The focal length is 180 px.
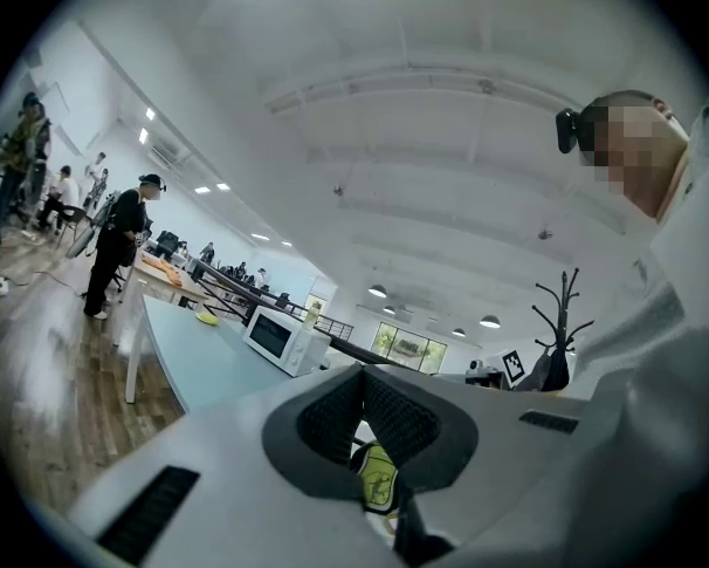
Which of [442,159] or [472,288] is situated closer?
[442,159]

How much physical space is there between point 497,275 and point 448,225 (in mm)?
2112

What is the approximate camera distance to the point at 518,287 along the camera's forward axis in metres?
3.616

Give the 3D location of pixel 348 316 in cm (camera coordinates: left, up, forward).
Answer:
(24.5, -124.5, 661.6)

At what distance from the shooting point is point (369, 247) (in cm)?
519.0

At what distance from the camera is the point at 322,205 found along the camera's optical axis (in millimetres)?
3801

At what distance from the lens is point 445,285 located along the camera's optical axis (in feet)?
17.098

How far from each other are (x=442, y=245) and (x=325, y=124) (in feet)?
11.108

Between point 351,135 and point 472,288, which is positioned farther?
point 472,288

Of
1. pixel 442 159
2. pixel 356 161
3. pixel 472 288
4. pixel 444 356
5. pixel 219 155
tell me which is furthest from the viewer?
pixel 444 356

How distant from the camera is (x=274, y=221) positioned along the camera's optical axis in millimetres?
2910

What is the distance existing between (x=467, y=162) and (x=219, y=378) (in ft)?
10.471

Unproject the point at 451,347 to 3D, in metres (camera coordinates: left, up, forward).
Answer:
(-3.822, -2.539, 6.285)

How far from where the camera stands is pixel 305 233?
376.2 centimetres

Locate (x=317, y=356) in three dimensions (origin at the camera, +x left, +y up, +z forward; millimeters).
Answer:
(220, -434, 1003)

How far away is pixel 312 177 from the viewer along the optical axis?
125.83 inches

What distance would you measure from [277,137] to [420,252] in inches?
156.91

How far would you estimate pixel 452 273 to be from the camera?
4.500m

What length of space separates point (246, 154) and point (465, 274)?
5.310m

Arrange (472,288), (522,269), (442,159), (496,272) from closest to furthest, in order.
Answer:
(442,159), (522,269), (496,272), (472,288)

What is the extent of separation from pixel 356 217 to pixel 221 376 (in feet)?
13.869

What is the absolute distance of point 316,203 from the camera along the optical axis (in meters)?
3.624

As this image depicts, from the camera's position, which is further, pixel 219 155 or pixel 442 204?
pixel 442 204
